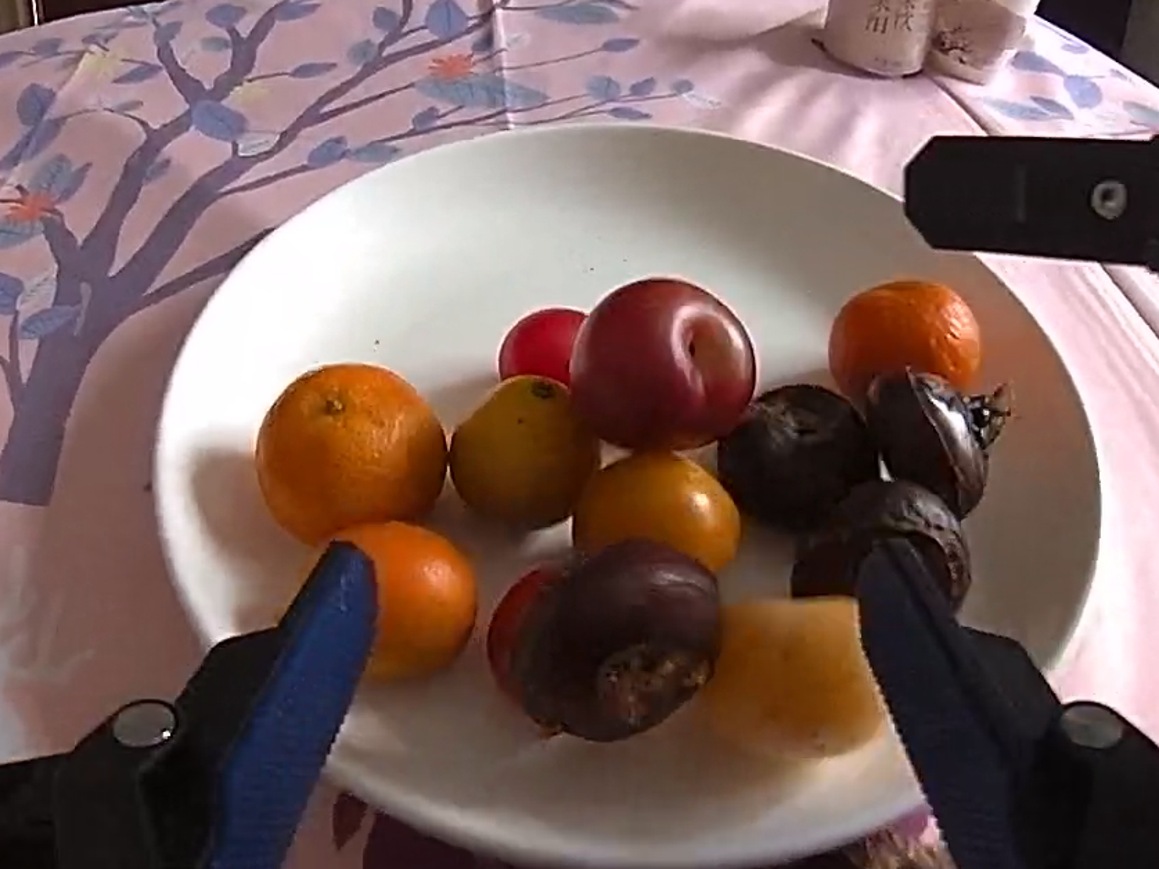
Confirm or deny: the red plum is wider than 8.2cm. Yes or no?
no

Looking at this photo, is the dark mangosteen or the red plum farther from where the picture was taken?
the red plum

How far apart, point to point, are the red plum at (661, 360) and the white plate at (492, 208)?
13.7cm

